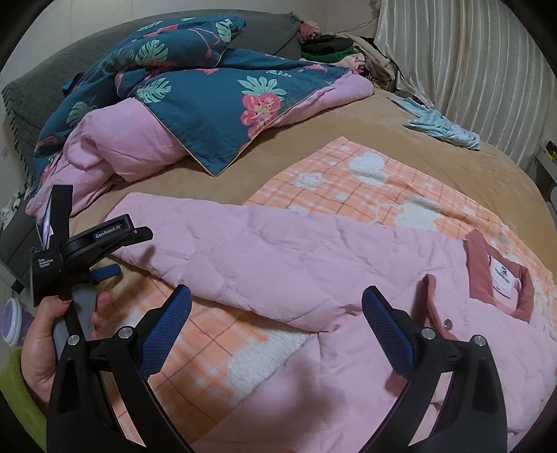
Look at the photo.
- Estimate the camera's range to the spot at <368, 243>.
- 26.9 centimeters.
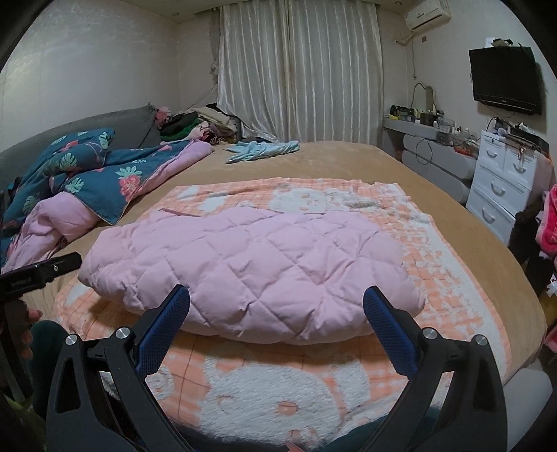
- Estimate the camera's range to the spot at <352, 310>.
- 22.5 centimeters.
